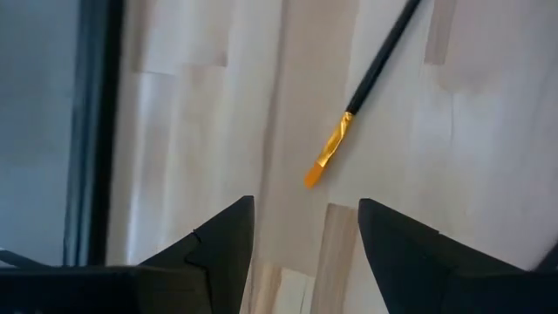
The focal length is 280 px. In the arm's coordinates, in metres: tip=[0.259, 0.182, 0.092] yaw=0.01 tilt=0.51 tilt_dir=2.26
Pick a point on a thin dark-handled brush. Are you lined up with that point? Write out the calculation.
Thin dark-handled brush: at (349, 122)
Going straight down, the gripper lands at: (339, 193)
Offset right in the picture ≈ 0.008 m
Offset up in the picture ≈ 0.045 m
Picture right, in the arm's axes = (cos(yaw), sin(yaw)) = (cos(0.01), sin(0.01)) = (1.000, 0.010)
Picture up, in the arm's axes = (-sin(yaw), cos(yaw)) = (-0.010, 1.000)
Move = offset right × picture right + offset up × picture up = 0.008 × (1.000, 0.010) + 0.045 × (-0.010, 1.000) = (0.008, 0.045) m
Goal = tip + move = (0.259, 0.182) + (0.008, 0.045) = (0.267, 0.227) m
Length of the move = √(0.008² + 0.045²) = 0.046 m
Lined up (within 0.02 m)? 0.046 ≥ 0.02, so no
